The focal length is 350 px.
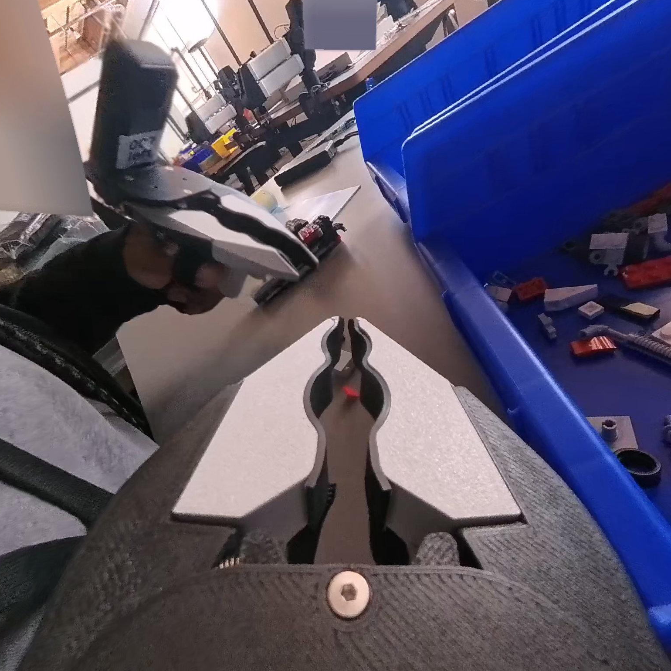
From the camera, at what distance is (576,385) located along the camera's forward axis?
158mm

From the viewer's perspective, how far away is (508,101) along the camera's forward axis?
0.595 feet

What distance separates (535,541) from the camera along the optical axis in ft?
0.191

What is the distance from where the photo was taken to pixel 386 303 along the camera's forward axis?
28.3 cm

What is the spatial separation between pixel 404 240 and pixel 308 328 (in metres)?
0.125

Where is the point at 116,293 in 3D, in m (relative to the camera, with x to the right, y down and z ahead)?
(-0.208, -0.039, 0.346)

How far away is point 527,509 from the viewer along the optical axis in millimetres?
64

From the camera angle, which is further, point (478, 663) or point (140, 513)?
point (140, 513)

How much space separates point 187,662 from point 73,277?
1.264 ft

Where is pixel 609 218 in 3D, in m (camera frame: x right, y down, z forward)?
(0.166, -0.070, 0.209)

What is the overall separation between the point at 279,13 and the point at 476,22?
5.184m

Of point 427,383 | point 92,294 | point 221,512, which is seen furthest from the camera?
point 92,294

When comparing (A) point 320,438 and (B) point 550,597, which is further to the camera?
(A) point 320,438

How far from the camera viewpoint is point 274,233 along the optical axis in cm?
29.1

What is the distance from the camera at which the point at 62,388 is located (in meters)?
0.251

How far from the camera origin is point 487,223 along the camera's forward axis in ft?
0.703

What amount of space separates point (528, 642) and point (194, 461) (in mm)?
64

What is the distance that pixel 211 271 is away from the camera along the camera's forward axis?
0.938ft

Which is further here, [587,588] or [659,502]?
[659,502]

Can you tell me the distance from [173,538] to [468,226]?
0.215 meters

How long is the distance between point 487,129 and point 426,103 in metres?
0.223

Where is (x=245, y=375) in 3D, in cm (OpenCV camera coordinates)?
(-8.1, 3.7, 31.9)

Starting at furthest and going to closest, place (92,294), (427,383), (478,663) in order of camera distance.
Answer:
(92,294), (427,383), (478,663)
